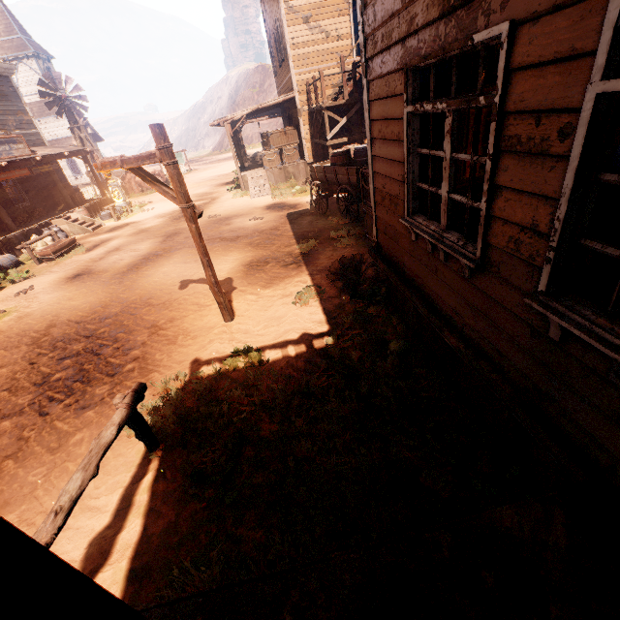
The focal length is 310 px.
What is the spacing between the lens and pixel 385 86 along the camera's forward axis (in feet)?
11.5

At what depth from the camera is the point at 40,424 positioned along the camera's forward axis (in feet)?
15.1

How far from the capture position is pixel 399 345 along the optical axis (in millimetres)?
4328

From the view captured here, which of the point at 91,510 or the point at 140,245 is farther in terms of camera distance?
the point at 140,245

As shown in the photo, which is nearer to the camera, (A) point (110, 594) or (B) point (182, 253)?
(A) point (110, 594)

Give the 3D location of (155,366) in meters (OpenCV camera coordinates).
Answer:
(-2.64, 0.97, 5.30)

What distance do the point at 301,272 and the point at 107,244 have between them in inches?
410

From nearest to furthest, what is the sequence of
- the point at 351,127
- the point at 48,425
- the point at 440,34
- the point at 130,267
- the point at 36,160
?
the point at 440,34, the point at 48,425, the point at 130,267, the point at 351,127, the point at 36,160

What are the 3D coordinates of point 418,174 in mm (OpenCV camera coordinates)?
(1175, -1470, 3373)

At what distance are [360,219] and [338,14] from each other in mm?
12002

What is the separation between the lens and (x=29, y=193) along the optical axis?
55.2 ft

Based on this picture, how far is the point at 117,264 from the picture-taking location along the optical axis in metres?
10.6

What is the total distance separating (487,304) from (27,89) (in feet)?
165

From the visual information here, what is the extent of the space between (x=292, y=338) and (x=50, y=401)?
402cm

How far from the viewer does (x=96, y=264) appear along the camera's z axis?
11.0m

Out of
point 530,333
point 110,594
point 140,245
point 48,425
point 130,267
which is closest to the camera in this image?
point 110,594

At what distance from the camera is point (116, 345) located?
6098 millimetres

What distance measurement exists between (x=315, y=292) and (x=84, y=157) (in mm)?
20433

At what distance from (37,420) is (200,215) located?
4.00 metres

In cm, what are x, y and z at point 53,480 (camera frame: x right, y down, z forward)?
(-307, 205, 372)

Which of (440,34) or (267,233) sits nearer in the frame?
(440,34)

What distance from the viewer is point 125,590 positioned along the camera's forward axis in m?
2.66

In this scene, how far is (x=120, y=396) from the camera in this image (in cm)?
338
